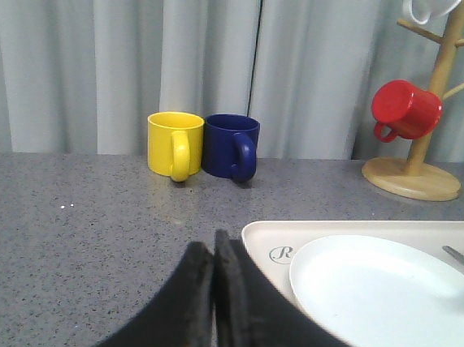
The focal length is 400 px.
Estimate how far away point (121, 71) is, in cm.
63.2
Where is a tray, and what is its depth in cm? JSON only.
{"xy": [272, 242], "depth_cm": 46.8}
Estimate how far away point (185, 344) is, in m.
0.07
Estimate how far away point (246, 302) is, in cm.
8.1
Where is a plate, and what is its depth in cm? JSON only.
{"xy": [392, 300], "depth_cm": 38.9}
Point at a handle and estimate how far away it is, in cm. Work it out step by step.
Pixel: (243, 170)
Edges: (242, 181), (246, 135)
Size in pixels = √((246 - 242)² + (181 - 135)²) = 46 px
True size ≈ 6.9 cm
Distance = focal length · true size / size in pixels = 400 · 6.9 / 46 = 60.0 cm
